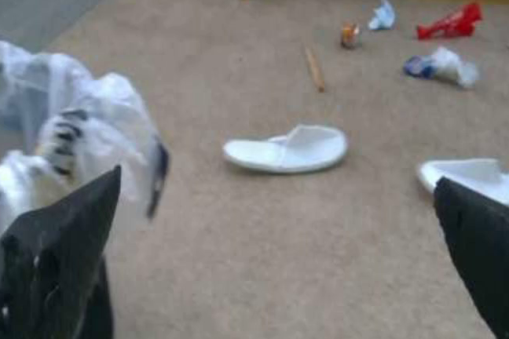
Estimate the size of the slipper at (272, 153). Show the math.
Actual size ≈ 24.1 cm
Opposite edges: (231, 161), (346, 140)
Apparent size = √((346 − 231)² + (161 − 140)²) = 117 px
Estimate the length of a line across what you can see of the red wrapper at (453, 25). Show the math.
Actual size ≈ 18.6 cm
Opposite edges: (425, 38), (480, 14)
Apparent size = √((480 − 425)² + (38 − 14)²) = 60 px
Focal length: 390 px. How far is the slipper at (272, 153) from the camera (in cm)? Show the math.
Distance = focal length × actual size / apparent size = 390 × 24.1 / 117 = 80.3 cm
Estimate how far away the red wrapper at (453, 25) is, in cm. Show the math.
Distance = focal length × actual size / apparent size = 390 × 18.6 / 60 = 120.9 cm
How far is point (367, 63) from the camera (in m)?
1.115
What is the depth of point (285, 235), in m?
0.654
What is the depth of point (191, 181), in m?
0.747
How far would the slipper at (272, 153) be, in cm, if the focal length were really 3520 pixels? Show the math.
Distance = focal length × actual size / apparent size = 3520 × 24.1 / 117 = 725.1 cm
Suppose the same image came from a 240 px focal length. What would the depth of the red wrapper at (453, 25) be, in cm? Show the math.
Distance = focal length × actual size / apparent size = 240 × 18.6 / 60 = 74.4 cm
